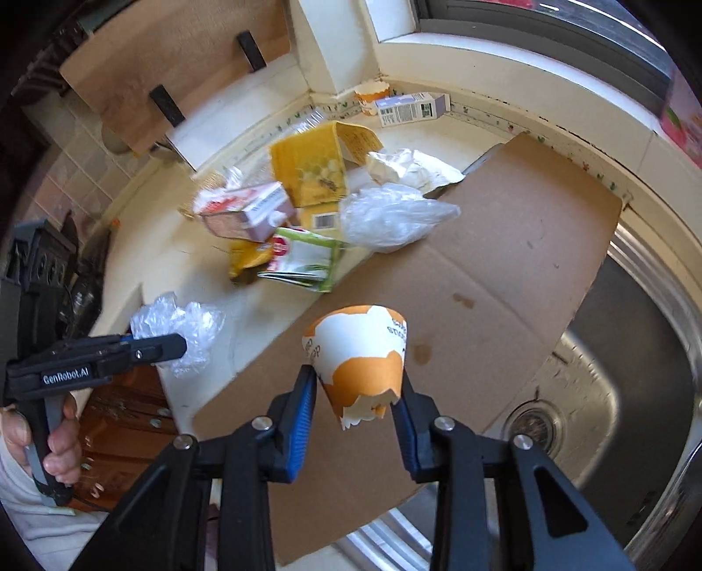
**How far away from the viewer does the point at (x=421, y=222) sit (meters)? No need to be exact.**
0.17 meters

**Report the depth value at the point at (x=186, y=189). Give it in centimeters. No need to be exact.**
45 centimeters

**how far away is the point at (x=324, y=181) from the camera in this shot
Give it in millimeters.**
237 millimeters

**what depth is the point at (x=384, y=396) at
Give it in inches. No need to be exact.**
3 inches

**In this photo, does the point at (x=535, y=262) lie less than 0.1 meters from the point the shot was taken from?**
no

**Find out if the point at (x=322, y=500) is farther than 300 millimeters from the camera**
no

